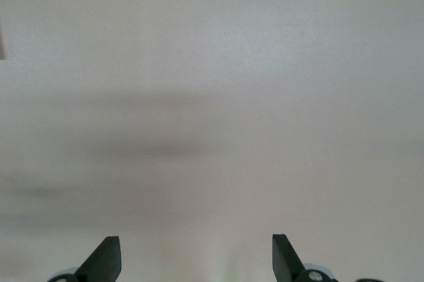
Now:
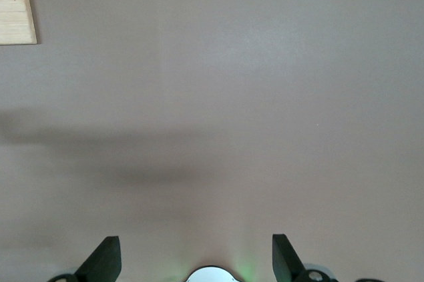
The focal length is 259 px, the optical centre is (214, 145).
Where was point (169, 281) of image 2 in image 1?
out of view
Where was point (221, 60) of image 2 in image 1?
[209, 90]
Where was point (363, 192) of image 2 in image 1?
[350, 231]
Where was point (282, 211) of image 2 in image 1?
[266, 247]
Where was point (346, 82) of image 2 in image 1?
[343, 120]
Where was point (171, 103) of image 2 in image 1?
[152, 134]
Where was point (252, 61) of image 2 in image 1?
[243, 93]
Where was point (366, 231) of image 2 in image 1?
[350, 268]
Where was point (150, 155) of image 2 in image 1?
[127, 187]
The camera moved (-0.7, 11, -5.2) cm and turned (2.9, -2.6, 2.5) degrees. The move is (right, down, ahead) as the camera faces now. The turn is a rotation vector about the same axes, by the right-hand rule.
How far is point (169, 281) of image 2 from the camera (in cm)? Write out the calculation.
In image 1: out of view, so can't triangulate
Estimated depth ≈ 74.0 cm
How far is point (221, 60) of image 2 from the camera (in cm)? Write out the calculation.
In image 1: (209, 90)
Lens distortion: small
Corrected for the turn = (209, 90) rotated by (-2.9, 2.6, -2.5) degrees = (219, 104)
Disparity in y = 104 − 60 = 44 px
Pixels from centre = 104 − 145 = -41 px
Depth = (focal length × move down − pixels from centre × move ahead) ÷ disparity = (259 × 11 − (-41) × (-5.2)) ÷ 44 = (2849 − 213.2) ÷ 44 = 2635.8 ÷ 44 = 59.9 cm
